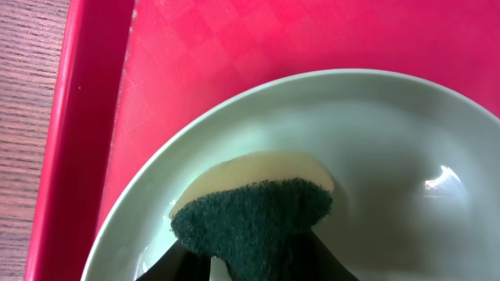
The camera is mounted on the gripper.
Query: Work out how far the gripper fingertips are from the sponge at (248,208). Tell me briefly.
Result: 2.8 cm from the fingertips.
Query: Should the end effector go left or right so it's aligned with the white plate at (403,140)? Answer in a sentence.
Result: I'm going with right.
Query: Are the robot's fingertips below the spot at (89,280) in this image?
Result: No.
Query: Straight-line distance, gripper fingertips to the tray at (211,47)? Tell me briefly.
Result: roughly 7.3 cm
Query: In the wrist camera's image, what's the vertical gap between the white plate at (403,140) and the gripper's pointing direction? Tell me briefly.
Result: Target offset 2.7 cm up.
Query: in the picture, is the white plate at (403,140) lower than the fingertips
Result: No.
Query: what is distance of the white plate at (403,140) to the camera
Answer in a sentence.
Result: The white plate at (403,140) sits about 10.4 cm away.
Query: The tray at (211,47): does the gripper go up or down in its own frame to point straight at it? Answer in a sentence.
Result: To aim directly at the tray at (211,47), the end effector must shift, in its own frame, up.
